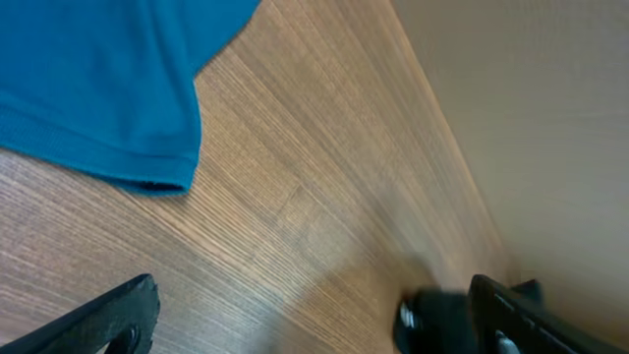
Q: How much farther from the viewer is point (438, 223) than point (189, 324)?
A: 10.6 inches
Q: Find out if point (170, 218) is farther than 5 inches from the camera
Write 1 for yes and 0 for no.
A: 1
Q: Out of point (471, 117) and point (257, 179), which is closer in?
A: Point (257, 179)
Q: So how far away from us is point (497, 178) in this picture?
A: 22.0 inches
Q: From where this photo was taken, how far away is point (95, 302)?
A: 2.9 inches
